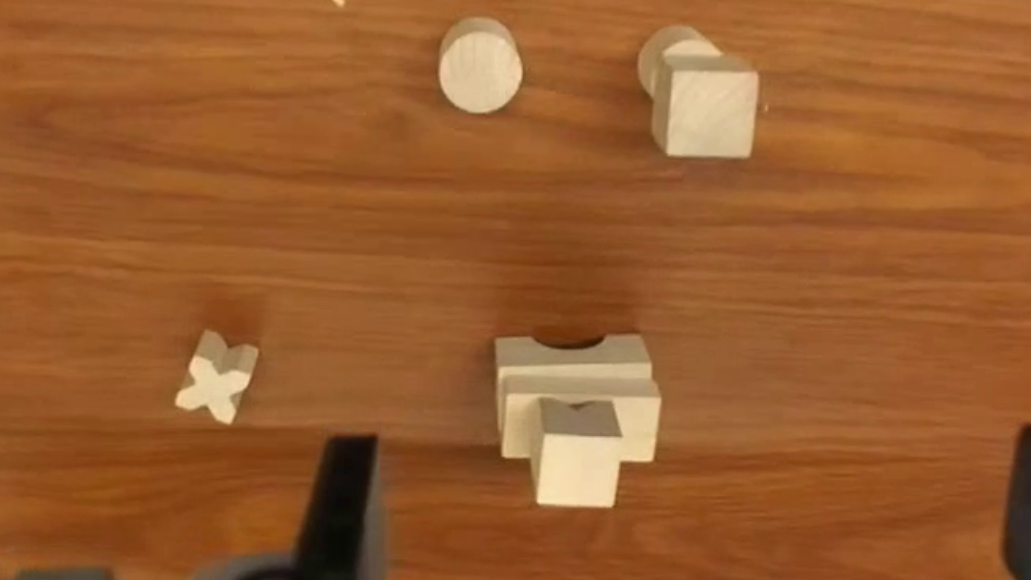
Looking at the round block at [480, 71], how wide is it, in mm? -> My estimate is 29 mm.
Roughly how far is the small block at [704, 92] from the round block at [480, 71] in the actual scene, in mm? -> Straight line: 80 mm.
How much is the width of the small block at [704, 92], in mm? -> 34 mm, roughly.
